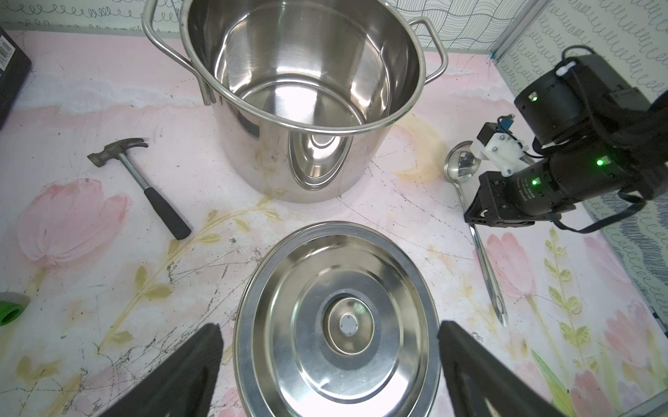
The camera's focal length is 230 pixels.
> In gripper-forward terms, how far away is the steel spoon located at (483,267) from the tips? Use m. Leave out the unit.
0.230
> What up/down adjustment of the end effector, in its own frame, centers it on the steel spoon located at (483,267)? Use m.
down: 0.168
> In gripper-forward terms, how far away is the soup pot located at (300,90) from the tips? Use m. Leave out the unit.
0.421
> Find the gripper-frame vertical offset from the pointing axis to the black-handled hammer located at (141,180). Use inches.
down: 1.1
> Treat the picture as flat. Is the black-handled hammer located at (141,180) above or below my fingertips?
above
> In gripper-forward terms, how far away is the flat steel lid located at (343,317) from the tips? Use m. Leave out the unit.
0.136
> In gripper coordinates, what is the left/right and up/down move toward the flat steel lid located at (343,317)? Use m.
right: 0.017; down: 0.160
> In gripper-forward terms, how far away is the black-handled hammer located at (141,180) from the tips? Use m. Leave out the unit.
0.230
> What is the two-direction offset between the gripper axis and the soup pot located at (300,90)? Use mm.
left: 54; up: 66
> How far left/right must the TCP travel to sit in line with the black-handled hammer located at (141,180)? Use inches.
left: 9.9
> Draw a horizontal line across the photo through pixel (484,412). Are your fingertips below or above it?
above
